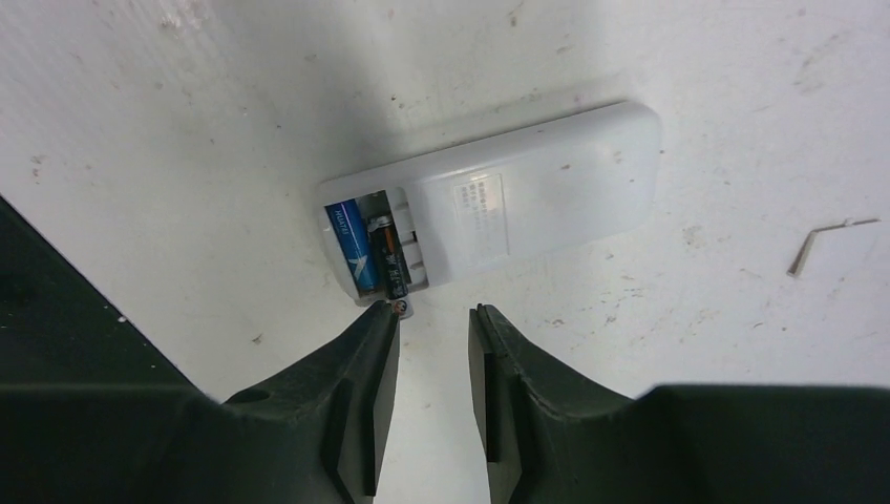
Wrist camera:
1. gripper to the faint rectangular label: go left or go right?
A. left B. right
B. right
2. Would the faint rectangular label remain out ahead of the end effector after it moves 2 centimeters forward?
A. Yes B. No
A. Yes
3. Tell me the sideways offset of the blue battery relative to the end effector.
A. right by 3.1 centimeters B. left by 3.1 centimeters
B. left by 3.1 centimeters
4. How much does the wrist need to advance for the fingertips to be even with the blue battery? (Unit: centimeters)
3.0 centimeters
